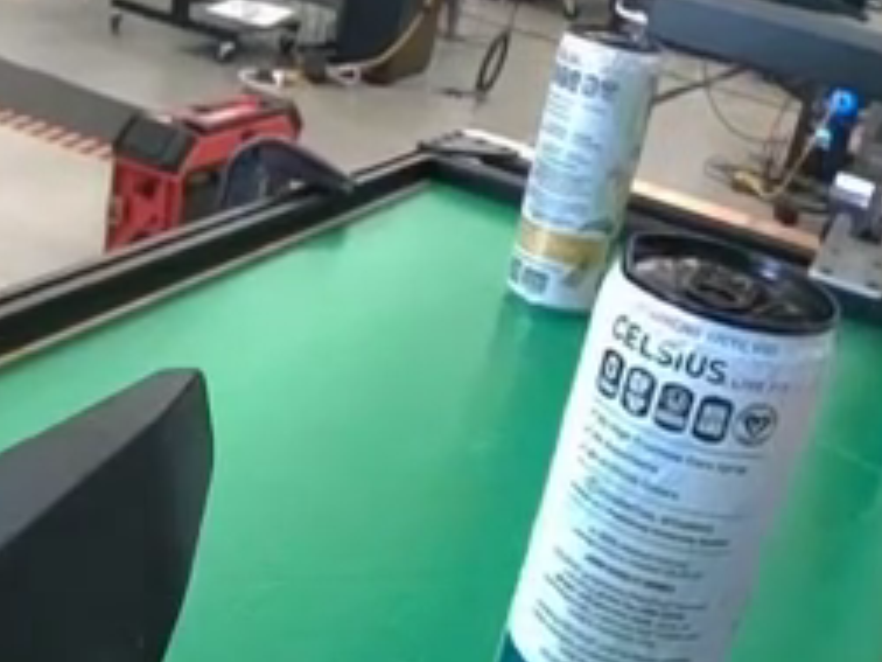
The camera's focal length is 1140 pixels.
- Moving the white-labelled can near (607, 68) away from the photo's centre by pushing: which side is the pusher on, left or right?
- left
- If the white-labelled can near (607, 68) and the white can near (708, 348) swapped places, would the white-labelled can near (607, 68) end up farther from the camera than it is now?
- no
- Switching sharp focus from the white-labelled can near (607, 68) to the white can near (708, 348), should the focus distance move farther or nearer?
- nearer
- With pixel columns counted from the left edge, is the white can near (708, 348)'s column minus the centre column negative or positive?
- positive
